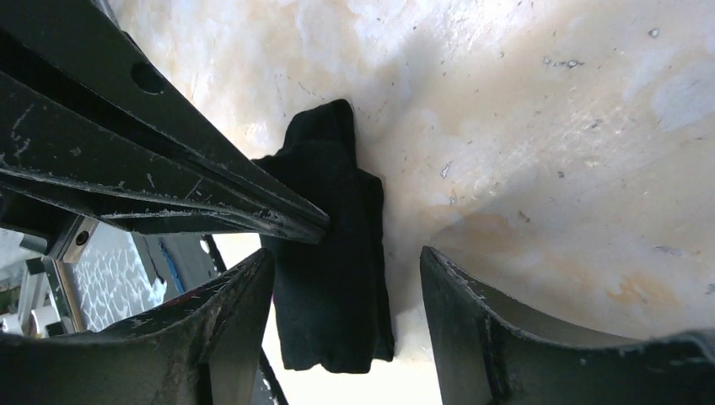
Camera distance of the surface at (323,205)? -> The surface at (323,205) sits about 5.8 inches away.
Camera distance of the surface at (275,119)? -> The surface at (275,119) sits about 7.9 inches away.
Camera distance of the surface at (544,73)? -> The surface at (544,73) sits about 4.5 inches away.
Camera distance of the surface at (425,59)? -> The surface at (425,59) sits about 5.5 inches away.
Camera distance of the surface at (477,222)? -> The surface at (477,222) sits about 5.4 inches away.
Camera distance of the surface at (176,108)? -> The surface at (176,108) sits about 4.2 inches away.
